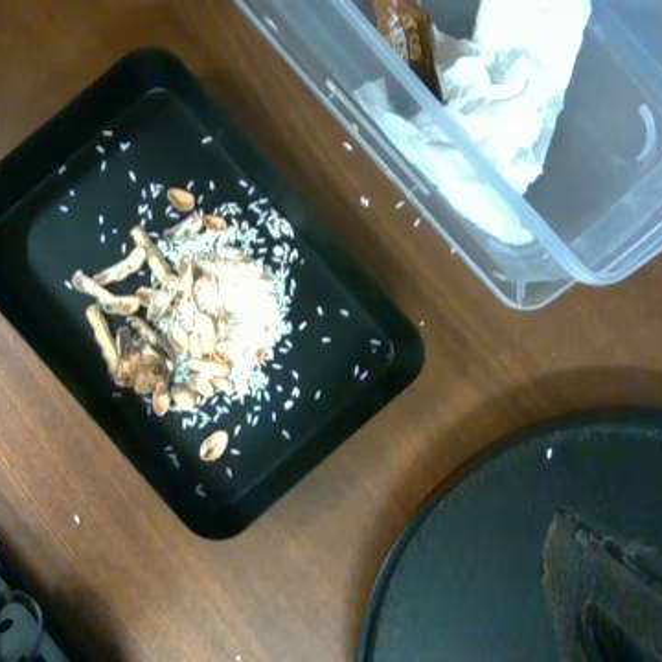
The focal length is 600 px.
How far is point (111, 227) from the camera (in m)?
0.408
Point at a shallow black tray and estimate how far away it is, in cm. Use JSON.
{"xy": [26, 232], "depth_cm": 40.7}
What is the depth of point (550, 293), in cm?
41.0
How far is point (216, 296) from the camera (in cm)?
40.6
